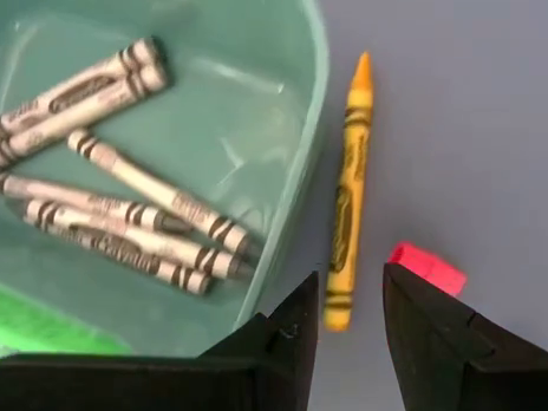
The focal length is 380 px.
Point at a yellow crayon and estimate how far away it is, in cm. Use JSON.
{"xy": [346, 206], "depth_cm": 12.6}
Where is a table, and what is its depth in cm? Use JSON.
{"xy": [539, 142], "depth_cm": 12.2}
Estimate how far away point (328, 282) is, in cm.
13.0
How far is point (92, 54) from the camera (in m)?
0.145
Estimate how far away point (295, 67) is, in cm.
12.0
